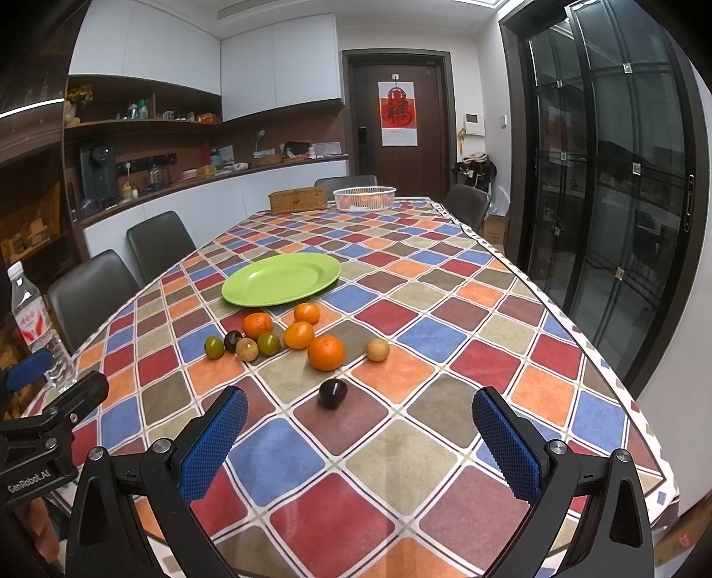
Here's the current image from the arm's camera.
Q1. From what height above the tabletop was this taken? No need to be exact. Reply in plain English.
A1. It's 21 centimeters up.

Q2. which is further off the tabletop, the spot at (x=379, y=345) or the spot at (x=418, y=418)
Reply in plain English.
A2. The spot at (x=379, y=345) is higher.

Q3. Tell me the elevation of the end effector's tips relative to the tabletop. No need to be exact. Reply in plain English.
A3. The drop is 11 centimeters.

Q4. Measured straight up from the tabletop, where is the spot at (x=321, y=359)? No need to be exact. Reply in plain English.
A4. Its height is 2 centimeters.

